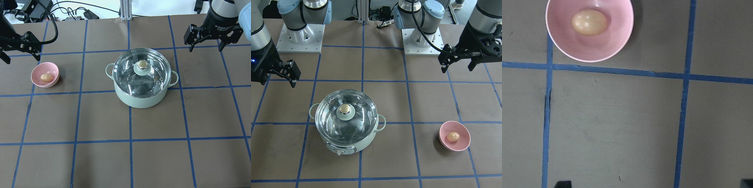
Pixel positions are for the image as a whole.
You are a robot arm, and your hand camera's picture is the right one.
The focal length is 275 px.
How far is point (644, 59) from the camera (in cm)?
47.9
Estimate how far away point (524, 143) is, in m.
0.501
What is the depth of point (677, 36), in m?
0.473
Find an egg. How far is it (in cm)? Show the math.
Location: (589, 22)
Opposite edges: (571, 22), (607, 22)
Size in the image = 607 - 571 = 36 px
Real size: about 5.7 cm
Distance = focal length * real size / size in the image = 275 * 5.7 / 36 = 43.5 cm
